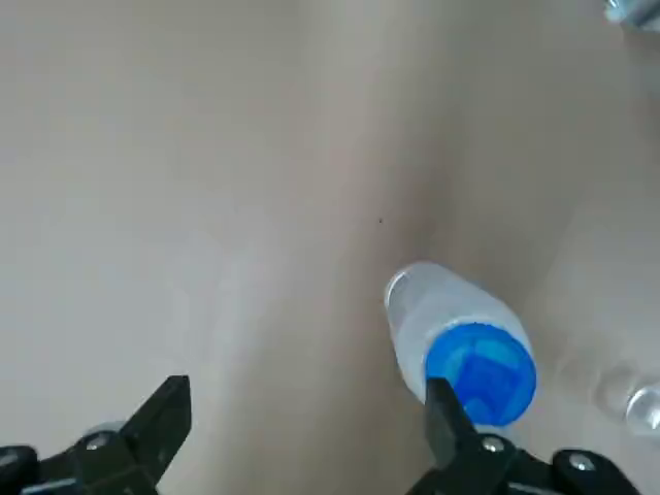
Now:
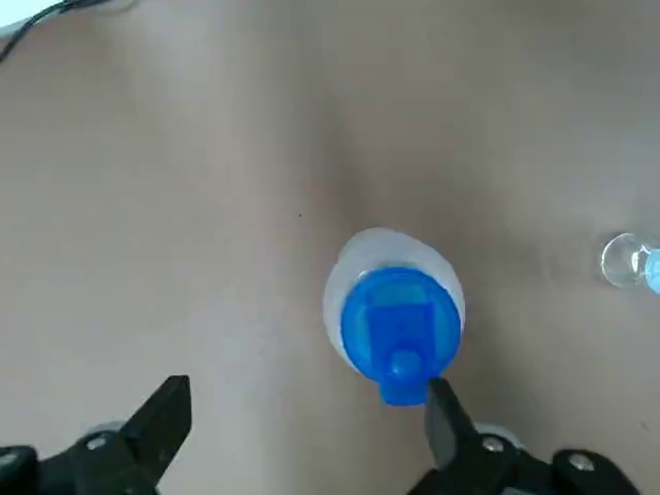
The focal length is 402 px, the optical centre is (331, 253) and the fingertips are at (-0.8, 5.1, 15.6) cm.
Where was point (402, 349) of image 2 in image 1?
[479, 397]
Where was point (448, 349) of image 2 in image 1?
[515, 411]
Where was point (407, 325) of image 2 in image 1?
[493, 380]
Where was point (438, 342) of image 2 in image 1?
[510, 404]
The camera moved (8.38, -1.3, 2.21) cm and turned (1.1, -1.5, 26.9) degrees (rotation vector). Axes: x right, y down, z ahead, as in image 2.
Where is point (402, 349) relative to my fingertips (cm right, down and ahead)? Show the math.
Match in image 1: (479, 397)
Lens distortion: small
Without the rotation = (479, 397) rotated by (-1.1, 1.5, -26.9) degrees = (544, 321)
Parallax in x = 544 - 402 = 142 px
Pixels from centre = 544 - 331 = 213 px
Depth = (focal length · move right - pixels from centre · move ahead) / parallax = (402 · 8.38 - 213 · 2.21) / 142 = (3368.76 - 470.73) / 142 = 2898.03 / 142 = 20.4 cm
Right of the camera = (x - centre x) · depth / focal length = (402 - 331) · 20.4 / 402 = 3.6 cm
Down from the camera = (y - centre y) · depth / focal length = (349 - 253) · 20.4 / 402 = 4.9 cm
From the fingertips = (right, down, depth) - fingertips = (3.6, 4.9, 20.4) - (-0.8, 5.1, 15.6) = (4.4, -0.2, 4.8) cm
Between the fingers? no
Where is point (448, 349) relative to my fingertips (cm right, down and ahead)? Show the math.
Match in image 1: (515, 411)
Lens distortion: small
Without the rotation = (515, 411) rotated by (-1.1, 1.5, -26.9) degrees = (583, 317)
Parallax in x = 583 - 448 = 135 px
Pixels from centre = 583 - 331 = 252 px
Depth = (focal length · move right - pixels from centre · move ahead) / parallax = (402 · 8.38 - 252 · 2.21) / 135 = (3368.76 - 556.92) / 135 = 2811.84 / 135 = 20.8 cm
Right of the camera = (x - centre x) · depth / focal length = (448 - 331) · 20.8 / 402 = 6.1 cm
Down from the camera = (y - centre y) · depth / focal length = (349 - 253) · 20.8 / 402 = 5.0 cm
From the fingertips = (right, down, depth) - fingertips = (6.1, 5.0, 20.8) - (-0.8, 5.1, 15.6) = (6.9, -0.1, 5.2) cm
Between the fingers? no
